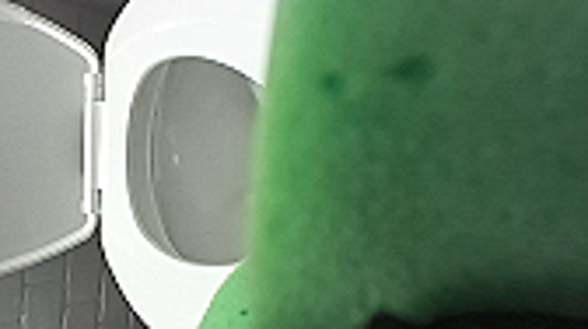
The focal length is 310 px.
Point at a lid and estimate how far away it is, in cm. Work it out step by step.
Pixel: (47, 61)
Edge pixels: (48, 257), (49, 26)
Apparent span = sqrt((49 - 48)**2 + (257 - 26)**2) = 231 px
True span ~ 31.8 cm
Distance from the camera = focal length * true span / apparent span = 310 * 31.8 / 231 = 42.7 cm
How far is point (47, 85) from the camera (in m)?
0.419
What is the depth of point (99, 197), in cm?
44.8
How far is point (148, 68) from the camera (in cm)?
36.3
